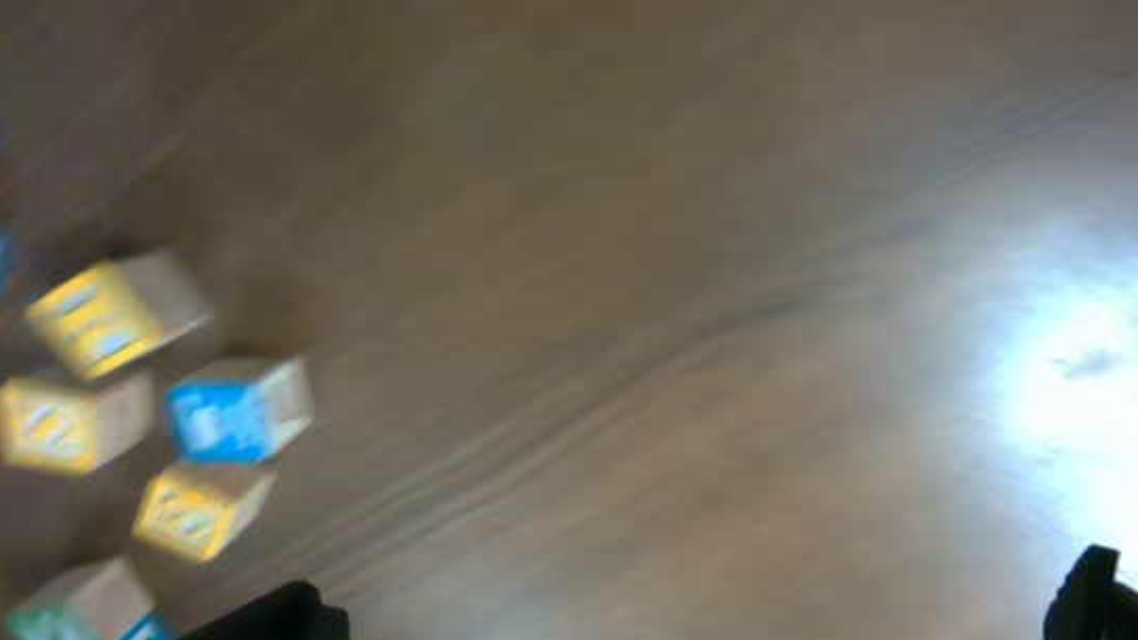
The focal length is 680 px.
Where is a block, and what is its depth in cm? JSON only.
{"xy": [129, 305], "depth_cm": 23.4}
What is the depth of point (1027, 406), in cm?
28.1
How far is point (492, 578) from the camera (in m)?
0.312
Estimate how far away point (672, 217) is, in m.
0.253
